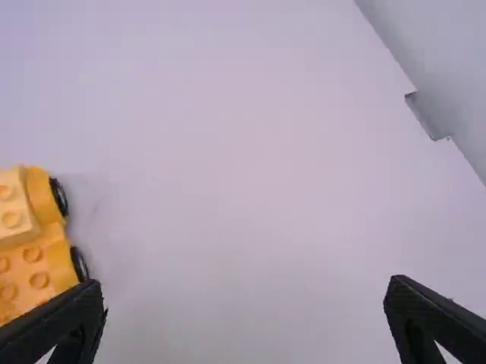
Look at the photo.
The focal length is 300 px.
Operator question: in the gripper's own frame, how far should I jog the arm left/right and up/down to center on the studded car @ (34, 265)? left by 119 millimetres, down by 41 millimetres
